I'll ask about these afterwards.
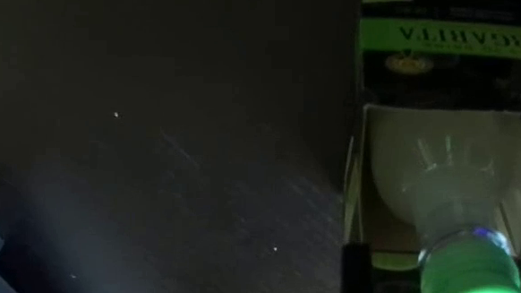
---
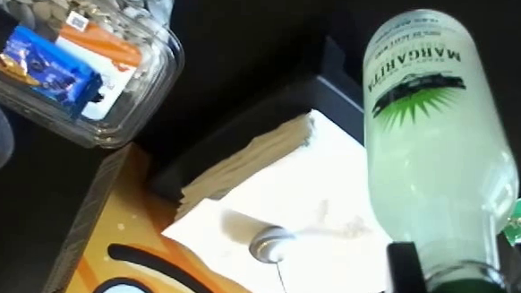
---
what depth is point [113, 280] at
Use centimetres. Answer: 52.0 cm
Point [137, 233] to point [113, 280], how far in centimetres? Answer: 4.9 cm
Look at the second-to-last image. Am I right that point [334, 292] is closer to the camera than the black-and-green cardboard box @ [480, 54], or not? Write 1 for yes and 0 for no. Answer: 0
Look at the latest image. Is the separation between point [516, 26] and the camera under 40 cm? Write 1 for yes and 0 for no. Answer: 0
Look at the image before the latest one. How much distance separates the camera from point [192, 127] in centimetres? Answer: 34.3 cm
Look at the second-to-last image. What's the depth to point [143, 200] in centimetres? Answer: 36.7 cm
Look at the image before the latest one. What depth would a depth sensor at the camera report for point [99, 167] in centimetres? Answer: 35.9 cm
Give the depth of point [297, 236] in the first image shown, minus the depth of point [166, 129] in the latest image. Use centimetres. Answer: -24.4 cm
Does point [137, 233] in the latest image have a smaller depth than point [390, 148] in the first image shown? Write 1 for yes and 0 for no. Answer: 0
